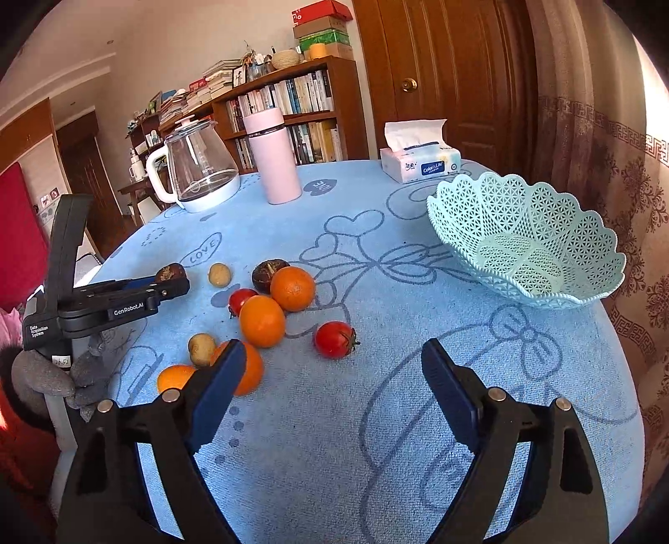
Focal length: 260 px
If a printed copy of the photo were rotated by 180 degrees twice, where would the small tan fruit at (203,344) be, left or right?
Left.
To approach the red cherry tomato at (335,337) from the side away from the small tan fruit at (203,344), do I come in from the right or left, in the camera view?
Right.
